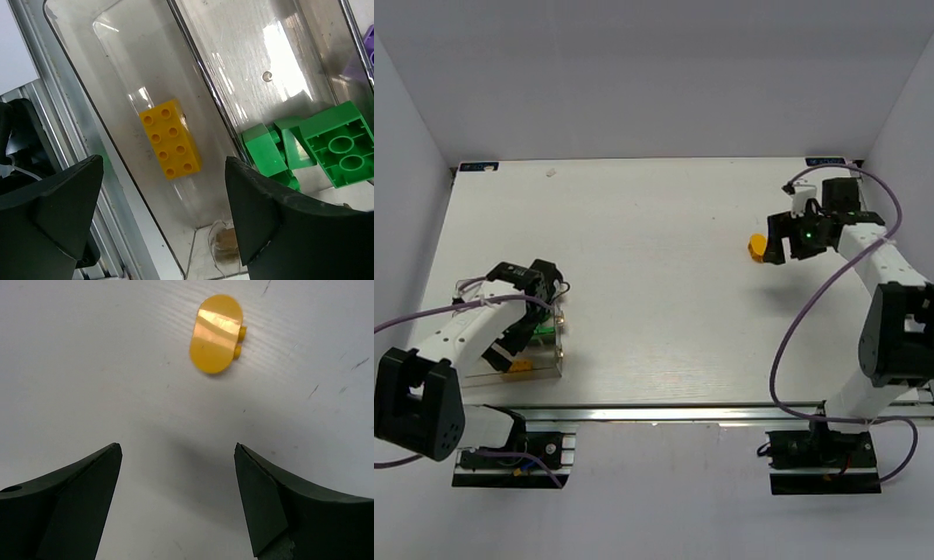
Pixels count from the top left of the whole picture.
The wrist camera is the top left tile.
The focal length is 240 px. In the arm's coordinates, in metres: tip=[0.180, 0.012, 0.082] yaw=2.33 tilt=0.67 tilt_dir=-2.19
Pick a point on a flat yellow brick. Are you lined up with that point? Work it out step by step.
Flat yellow brick: at (170, 139)
Spot straight below the gripper: (175, 140)
Offset right in the picture ≈ -0.004 m
Offset up in the picture ≈ 0.001 m
Picture right, in the arm's axes = (cos(yaw), sin(yaw)) = (cos(2.33), sin(2.33)) = (-0.688, 0.725)
Picture up, in the arm's axes = (-sin(yaw), cos(yaw)) = (-0.725, -0.688)
Move = offset right · picture right + offset up · picture up = -0.004 · (-0.688, 0.725) + 0.001 · (-0.725, -0.688) = (0.002, -0.004) m
New position = tip + move = (0.180, 0.012) + (0.002, -0.004) = (0.182, 0.008) m
Length of the move = √(0.002² + (-0.004)²) = 0.004 m
Lined up (within 0.02 m)? 0.004 < 0.02, so yes
